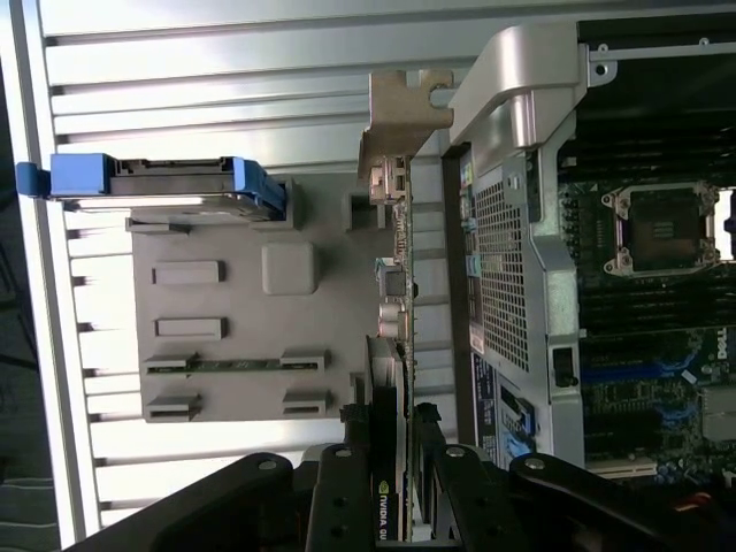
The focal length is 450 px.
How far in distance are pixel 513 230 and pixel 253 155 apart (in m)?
0.231

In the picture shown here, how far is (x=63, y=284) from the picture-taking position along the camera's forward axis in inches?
15.11

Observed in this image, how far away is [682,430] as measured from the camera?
382 mm

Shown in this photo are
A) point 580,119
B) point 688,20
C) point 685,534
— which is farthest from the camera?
point 580,119

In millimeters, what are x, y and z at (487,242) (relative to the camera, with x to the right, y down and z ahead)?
(83, -27, 311)

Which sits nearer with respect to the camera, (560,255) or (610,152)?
(560,255)

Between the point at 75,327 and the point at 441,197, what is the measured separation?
33.3 cm

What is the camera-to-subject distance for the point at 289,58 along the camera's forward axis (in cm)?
37.6

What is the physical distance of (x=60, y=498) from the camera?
0.397 metres

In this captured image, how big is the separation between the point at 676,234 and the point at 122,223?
464 mm

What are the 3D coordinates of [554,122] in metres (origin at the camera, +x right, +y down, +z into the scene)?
(0.092, -0.078, 0.220)

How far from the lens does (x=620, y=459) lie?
0.379m

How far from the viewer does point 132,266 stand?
37.6cm

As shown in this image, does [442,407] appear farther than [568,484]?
Yes

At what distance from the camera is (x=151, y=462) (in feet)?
1.299

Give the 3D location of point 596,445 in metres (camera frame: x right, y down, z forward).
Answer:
(0.195, 0.139, 0.381)

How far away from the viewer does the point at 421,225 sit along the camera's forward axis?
38.6 cm

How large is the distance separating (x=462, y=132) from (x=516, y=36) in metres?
0.088

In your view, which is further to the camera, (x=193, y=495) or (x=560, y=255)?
(x=560, y=255)

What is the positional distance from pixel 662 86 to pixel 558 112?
10.9 centimetres

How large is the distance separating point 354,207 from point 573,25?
190mm

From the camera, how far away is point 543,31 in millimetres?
214

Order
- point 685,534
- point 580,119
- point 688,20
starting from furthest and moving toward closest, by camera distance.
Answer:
point 580,119, point 688,20, point 685,534
